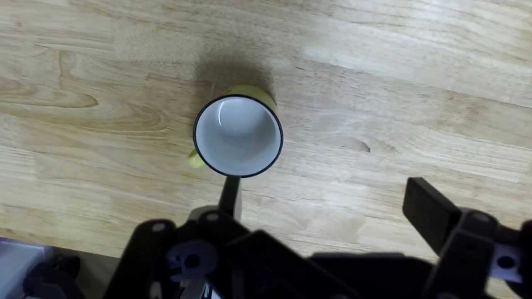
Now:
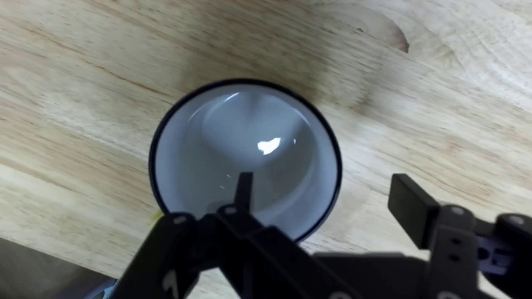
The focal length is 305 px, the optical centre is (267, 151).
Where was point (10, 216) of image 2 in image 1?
hidden
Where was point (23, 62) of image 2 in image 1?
[180, 188]
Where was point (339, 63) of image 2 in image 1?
[336, 162]
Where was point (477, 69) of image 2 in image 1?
[408, 152]
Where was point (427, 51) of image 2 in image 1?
[380, 150]
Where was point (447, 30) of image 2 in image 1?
[387, 138]
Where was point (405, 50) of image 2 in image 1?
[369, 151]
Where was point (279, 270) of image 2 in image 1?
on the gripper
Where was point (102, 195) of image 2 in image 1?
hidden
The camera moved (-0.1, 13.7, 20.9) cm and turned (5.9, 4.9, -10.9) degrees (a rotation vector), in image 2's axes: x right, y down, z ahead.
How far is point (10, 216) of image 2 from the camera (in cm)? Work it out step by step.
In image 1: hidden, so can't triangulate
Depth by eye ≈ 26.3 cm
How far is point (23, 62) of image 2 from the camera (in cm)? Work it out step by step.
In image 1: (180, 188)
Lens distortion: small
Without the rotation = (180, 188) rotated by (-5.9, -4.9, 10.9) degrees = (141, 201)
Shift in y = 201 - 62 = 139 px
Pixels from centre = 201 - 151 = 50 px
Depth = (focal length * move down - pixels from centre * move ahead) / shift = (305 * 13.7 - 50 * 20.9) / 139 = (4178.5 - 1045) / 139 = 3133.5 / 139 = 22.5 cm
